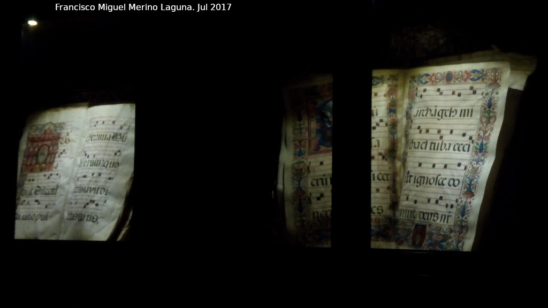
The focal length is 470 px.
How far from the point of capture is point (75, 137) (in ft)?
11.3

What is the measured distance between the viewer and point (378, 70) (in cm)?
273

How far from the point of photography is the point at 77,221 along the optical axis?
10.9 feet

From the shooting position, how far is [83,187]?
11.0ft

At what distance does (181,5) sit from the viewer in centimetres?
295

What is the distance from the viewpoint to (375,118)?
276 cm

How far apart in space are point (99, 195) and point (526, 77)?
2.78 meters

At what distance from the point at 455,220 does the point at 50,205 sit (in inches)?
108

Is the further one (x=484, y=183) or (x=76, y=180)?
(x=76, y=180)

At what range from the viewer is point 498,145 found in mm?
2525

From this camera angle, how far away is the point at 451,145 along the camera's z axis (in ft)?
8.57

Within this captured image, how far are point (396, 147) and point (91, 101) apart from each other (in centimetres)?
219

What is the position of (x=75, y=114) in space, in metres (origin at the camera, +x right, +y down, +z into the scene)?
(-1.47, -0.29, 3.47)

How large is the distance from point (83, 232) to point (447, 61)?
262cm

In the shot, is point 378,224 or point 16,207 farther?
point 16,207

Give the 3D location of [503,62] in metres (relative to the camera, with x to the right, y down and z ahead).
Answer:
(1.24, -0.49, 2.54)

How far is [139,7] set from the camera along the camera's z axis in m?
3.01

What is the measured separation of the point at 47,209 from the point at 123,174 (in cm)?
66

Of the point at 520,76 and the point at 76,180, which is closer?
the point at 520,76

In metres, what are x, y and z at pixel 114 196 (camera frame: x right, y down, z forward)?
(-1.10, 0.29, 3.25)

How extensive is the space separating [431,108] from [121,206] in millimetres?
2106
